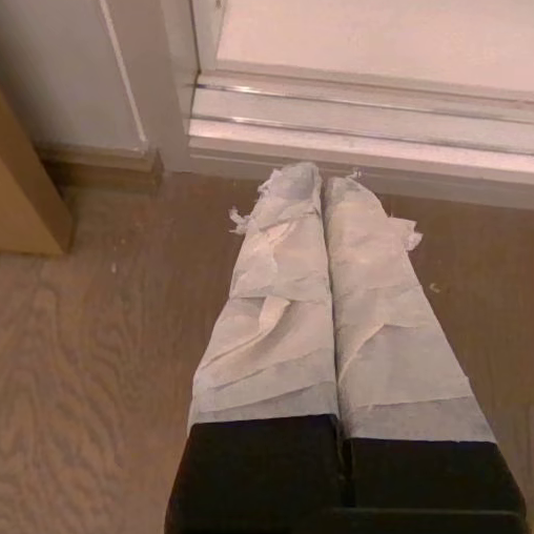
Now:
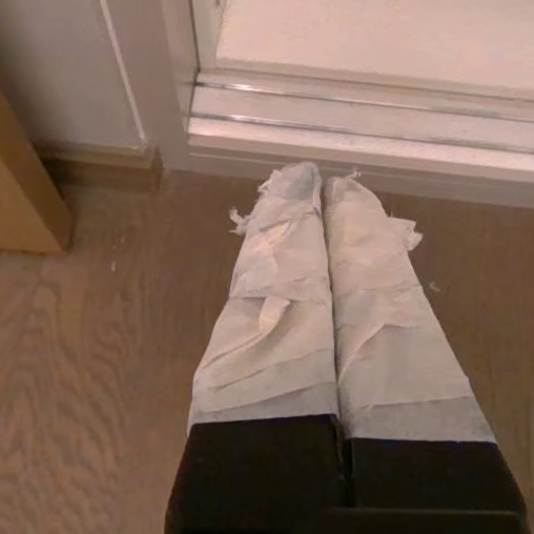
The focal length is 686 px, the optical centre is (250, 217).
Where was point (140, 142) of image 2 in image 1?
[140, 144]
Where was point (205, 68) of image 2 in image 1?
[205, 70]
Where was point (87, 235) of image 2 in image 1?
[88, 237]
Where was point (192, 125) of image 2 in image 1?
[193, 127]
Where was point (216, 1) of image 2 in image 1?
[216, 3]
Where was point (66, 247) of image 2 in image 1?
[67, 249]
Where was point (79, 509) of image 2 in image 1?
[79, 510]
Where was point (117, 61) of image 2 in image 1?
[117, 63]
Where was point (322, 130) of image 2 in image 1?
[322, 132]
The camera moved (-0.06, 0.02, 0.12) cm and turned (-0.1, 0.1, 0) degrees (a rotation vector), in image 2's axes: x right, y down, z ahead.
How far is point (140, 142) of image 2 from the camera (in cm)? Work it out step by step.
In image 1: (140, 144)
Lens distortion: small
With the camera's turn undone = (140, 144) rotated by (0.1, -0.1, 0) degrees = (139, 143)
Shift in x = 139 - 140 = -1 px, too small to triangulate
Depth ≈ 74.2 cm
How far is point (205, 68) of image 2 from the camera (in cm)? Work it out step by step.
In image 1: (205, 70)
Lens distortion: small
With the camera's turn undone = (205, 70) rotated by (0.1, -0.1, 0) degrees = (204, 69)
Shift in x = 204 - 205 = -1 px, too small to triangulate
Depth ≈ 78.4 cm
